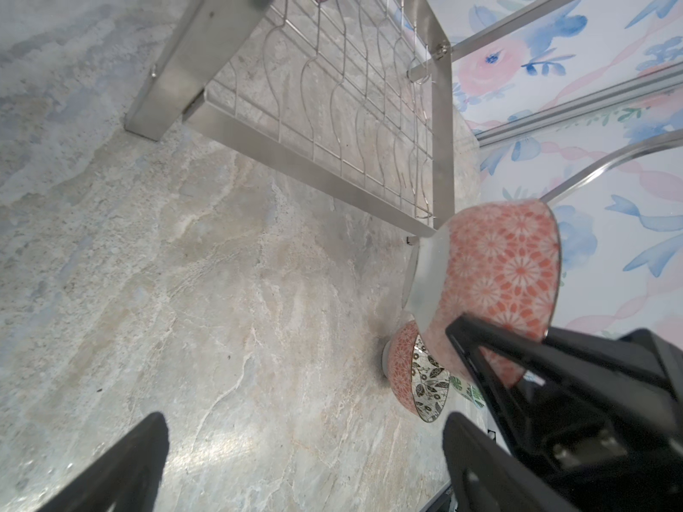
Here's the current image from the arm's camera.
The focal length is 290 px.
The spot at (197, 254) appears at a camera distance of 0.199 meters.
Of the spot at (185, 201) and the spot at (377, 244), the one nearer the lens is the spot at (185, 201).
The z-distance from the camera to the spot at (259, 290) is 0.240 meters.
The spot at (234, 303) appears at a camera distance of 0.219 meters.
